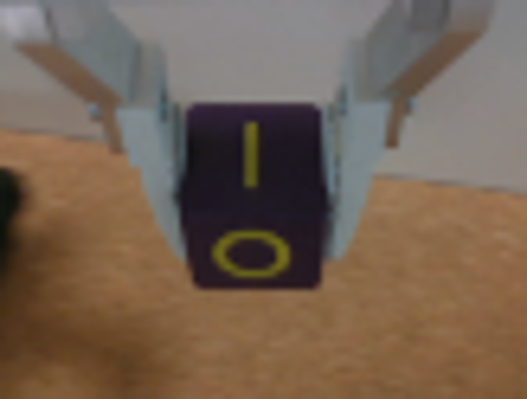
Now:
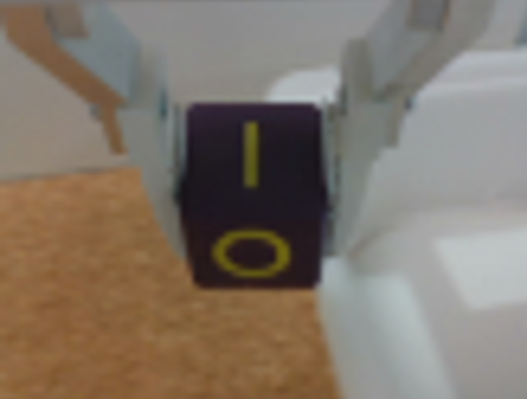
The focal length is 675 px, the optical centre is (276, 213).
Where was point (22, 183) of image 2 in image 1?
out of view
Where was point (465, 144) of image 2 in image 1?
out of view
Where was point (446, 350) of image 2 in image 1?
out of view
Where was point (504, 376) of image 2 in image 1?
out of view
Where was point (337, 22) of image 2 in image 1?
out of view
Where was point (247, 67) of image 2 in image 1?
out of view
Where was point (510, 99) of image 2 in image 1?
out of view
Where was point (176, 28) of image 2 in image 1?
out of view
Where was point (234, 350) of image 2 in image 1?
out of view
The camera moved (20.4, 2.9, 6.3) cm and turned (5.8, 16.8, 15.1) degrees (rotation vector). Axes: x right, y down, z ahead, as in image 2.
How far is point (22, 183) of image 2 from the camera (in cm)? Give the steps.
Same point in image 1: out of view, so can't triangulate
Depth ≈ 42.0 cm
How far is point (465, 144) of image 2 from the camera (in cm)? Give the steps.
Same point in image 1: out of view, so can't triangulate
Depth ≈ 38.7 cm
